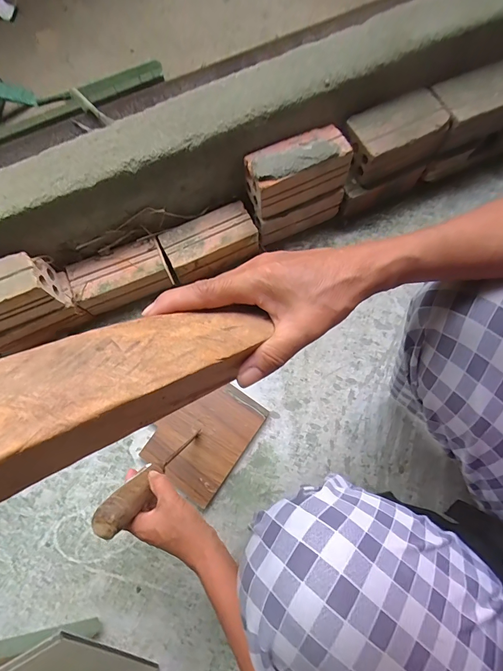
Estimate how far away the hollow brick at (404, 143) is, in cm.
62.3
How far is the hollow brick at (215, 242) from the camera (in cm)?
63.5
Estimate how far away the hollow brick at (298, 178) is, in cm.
58.4
